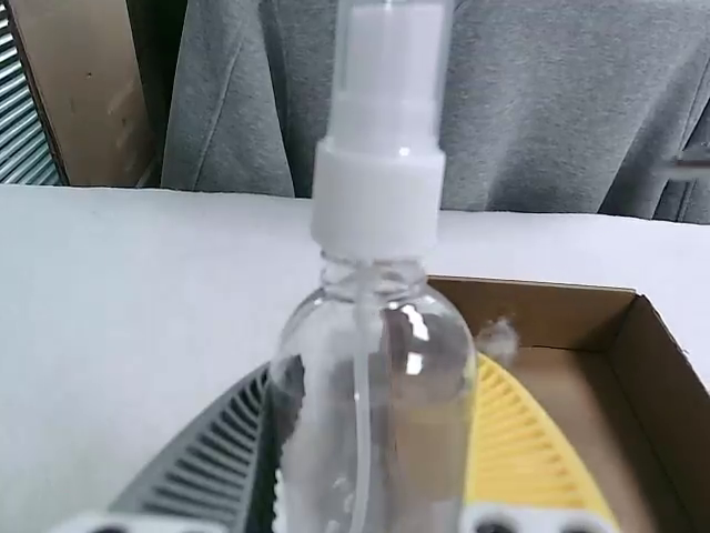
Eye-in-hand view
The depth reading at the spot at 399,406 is 0.087 meters.
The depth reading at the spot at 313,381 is 0.092 meters.
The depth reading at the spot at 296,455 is 0.096 meters.
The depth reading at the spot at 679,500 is 0.248 meters.
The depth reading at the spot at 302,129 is 0.444 meters.
